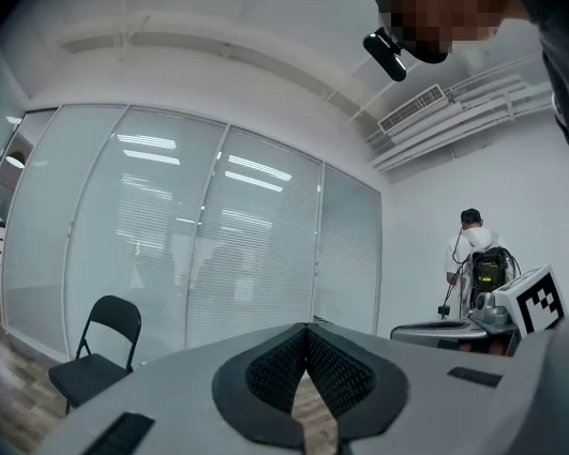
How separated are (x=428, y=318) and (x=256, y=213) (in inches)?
89.44

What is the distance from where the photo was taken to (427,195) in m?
1.744

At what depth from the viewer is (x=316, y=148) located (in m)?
1.884

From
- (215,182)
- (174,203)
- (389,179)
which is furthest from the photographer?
(389,179)

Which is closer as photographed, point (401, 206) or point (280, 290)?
point (280, 290)

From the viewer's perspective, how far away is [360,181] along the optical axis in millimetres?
2079

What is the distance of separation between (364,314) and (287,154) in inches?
82.86

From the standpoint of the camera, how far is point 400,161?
1936mm

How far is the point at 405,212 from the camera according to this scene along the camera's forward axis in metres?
1.977

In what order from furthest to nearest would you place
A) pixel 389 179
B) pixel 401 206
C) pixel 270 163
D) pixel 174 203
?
1. pixel 389 179
2. pixel 401 206
3. pixel 270 163
4. pixel 174 203

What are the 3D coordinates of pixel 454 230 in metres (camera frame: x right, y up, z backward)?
(2.012, 0.018, -1.325)

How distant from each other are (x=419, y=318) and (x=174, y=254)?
103.82 inches

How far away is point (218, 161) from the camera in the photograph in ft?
4.618

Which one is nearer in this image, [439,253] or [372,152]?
[439,253]

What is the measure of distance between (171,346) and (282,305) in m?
0.977

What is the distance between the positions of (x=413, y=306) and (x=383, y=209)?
1.438 m

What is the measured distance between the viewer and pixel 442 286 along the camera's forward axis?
1283 millimetres

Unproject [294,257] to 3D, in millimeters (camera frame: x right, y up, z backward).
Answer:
(88, -280, -1488)

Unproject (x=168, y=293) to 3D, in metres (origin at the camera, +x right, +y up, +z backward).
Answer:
(-0.882, -0.473, -1.038)

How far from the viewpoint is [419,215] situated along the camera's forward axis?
5.823ft

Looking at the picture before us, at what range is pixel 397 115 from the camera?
159.9 cm

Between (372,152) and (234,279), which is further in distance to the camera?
(372,152)

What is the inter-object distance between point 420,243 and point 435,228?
0.911ft
